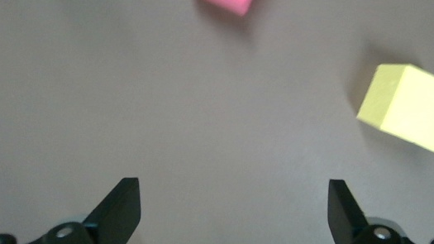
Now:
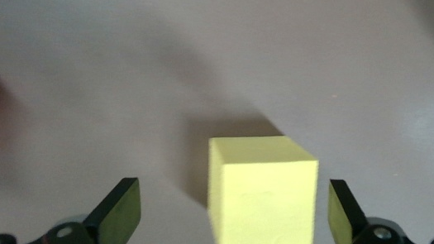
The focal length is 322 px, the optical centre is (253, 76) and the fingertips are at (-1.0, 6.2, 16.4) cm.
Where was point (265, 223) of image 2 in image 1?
[418, 120]
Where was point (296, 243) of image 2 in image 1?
[433, 146]
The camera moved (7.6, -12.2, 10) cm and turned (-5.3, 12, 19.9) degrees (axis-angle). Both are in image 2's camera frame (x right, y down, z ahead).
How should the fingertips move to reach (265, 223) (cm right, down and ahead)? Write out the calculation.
Same point in image 1: (418, 120)
Lens distortion: small
Corrected for the turn = (418, 120) rotated by (5.3, -12, -19.9) degrees = (341, 45)
Shift in y = 45 - 223 = -178 px
Pixels from centre = 45 - 76 = -31 px
Depth = (focal length · move down - pixels from centre · move ahead) / shift = (322 · (-12.2) - (-31) · 10) / (-178) = (-3928.4 - (-310)) / (-178) = -3618.4 / (-178) = 20.3 cm
Right of the camera = (x - centre x) · depth / focal length = (265 - 253) · 20.3 / 322 = 0.8 cm
Down from the camera = (y - centre y) · depth / focal length = (223 - 76) · 20.3 / 322 = 9.3 cm
From the fingertips = (right, down, depth) - fingertips = (0.8, 9.3, 20.3) - (-1.0, 6.2, 16.4) = (1.8, 3.1, 3.9) cm
Would the fingertips close on that exact spot? no
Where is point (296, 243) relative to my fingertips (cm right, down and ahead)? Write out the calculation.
Same point in image 1: (433, 146)
Lens distortion: small
Corrected for the turn = (433, 146) rotated by (5.3, -12, -19.9) degrees = (359, 63)
Shift in y = 63 - 243 = -180 px
Pixels from centre = 63 - 76 = -13 px
Depth = (focal length · move down - pixels from centre · move ahead) / shift = (322 · (-12.2) - (-13) · 10) / (-180) = (-3928.4 - (-130)) / (-180) = -3798.4 / (-180) = 21.1 cm
Right of the camera ≈ 2.8 cm
Down from the camera ≈ 11.1 cm
From the fingertips = (right, down, depth) - fingertips = (2.8, 11.1, 21.1) - (-1.0, 6.2, 16.4) = (3.8, 4.9, 4.7) cm
Would the fingertips close on that exact spot? no
